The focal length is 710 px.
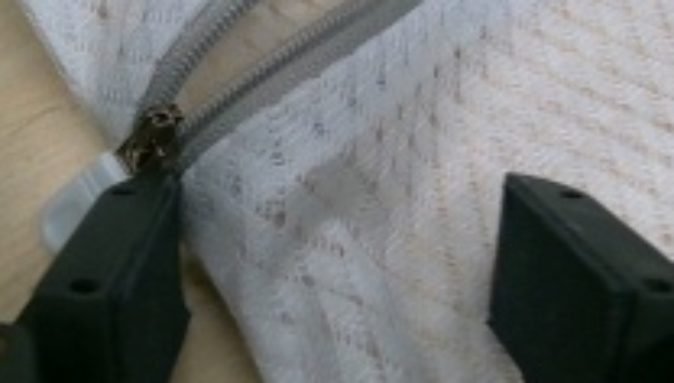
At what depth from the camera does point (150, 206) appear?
0.088m

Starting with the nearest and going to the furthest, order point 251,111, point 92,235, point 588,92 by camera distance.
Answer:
point 92,235, point 251,111, point 588,92

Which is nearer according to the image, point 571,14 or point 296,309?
point 296,309

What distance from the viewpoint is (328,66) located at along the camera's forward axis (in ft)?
0.356

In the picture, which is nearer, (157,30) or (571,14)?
(157,30)

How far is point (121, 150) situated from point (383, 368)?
0.050 m

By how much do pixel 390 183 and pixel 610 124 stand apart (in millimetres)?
39

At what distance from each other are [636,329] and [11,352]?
62 mm

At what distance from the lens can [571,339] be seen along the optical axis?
0.263 ft

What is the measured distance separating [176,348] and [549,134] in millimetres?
70

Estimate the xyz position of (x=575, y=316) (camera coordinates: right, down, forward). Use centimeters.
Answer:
(2.7, 1.4, 8.0)

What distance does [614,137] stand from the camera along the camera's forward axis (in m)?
0.121

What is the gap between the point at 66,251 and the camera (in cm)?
7.7

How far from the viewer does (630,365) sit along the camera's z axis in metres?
0.074

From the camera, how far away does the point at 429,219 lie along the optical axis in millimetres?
113

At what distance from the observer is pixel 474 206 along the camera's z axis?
0.362 feet

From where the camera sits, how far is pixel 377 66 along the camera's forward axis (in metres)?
0.111

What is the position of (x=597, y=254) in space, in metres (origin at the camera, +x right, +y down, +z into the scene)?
(0.029, 0.007, 0.079)

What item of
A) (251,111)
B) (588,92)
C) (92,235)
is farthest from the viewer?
(588,92)

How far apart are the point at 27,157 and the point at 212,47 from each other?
0.117 feet

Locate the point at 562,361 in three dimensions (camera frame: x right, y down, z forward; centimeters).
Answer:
(2.6, 2.0, 8.2)

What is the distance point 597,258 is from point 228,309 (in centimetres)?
5.4

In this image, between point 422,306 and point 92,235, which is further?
point 422,306
